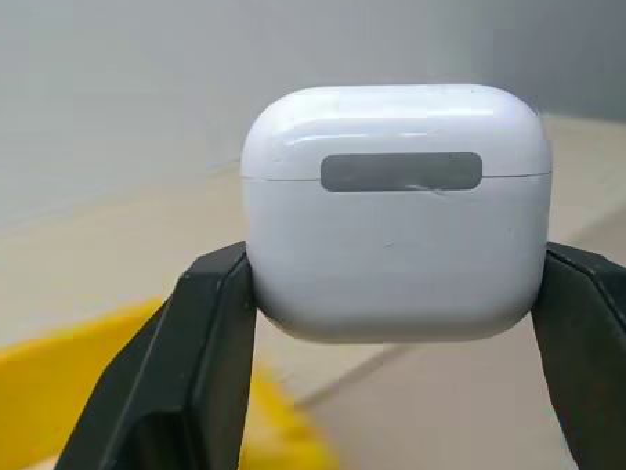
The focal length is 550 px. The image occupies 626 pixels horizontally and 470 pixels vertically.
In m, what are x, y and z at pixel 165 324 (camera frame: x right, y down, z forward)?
(-0.019, 0.012, 0.072)

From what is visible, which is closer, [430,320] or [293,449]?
[430,320]

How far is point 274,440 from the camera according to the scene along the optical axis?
0.178m

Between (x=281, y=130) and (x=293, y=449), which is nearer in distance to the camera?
(x=281, y=130)

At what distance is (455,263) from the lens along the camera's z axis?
0.083 m

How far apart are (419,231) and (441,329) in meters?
0.017

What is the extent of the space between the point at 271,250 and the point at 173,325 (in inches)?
0.81

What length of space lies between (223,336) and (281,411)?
12.7cm

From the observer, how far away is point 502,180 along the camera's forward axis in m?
0.080

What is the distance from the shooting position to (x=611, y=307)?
0.069 meters

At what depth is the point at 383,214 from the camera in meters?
0.082

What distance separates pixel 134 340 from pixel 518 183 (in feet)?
0.192

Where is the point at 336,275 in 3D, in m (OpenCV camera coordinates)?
(0.004, 0.006, 0.085)

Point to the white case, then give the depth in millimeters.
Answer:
[394, 209], 82 millimeters

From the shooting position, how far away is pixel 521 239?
0.082m

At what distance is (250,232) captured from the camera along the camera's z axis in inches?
3.45

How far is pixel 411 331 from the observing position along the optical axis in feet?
0.289
